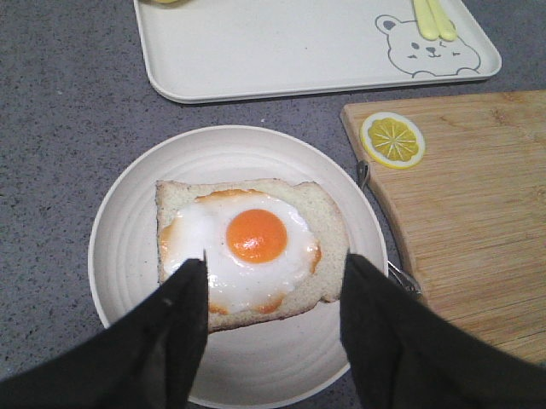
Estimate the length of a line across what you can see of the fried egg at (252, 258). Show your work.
Physical size ≈ 8.9 cm
Endpoints: (189, 204), (289, 291)
Apparent size = √((289 − 189)² + (291 − 204)²) = 133 px
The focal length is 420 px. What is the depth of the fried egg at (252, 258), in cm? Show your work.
Depth = focal length × physical size / apparent size = 420 × 8.9 / 133 = 28.1 cm
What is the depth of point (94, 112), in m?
0.339
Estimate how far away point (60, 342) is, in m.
0.252
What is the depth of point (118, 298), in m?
0.259
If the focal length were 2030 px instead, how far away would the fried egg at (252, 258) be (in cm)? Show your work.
Depth = focal length × physical size / apparent size = 2030 × 8.9 / 133 = 135.8 cm
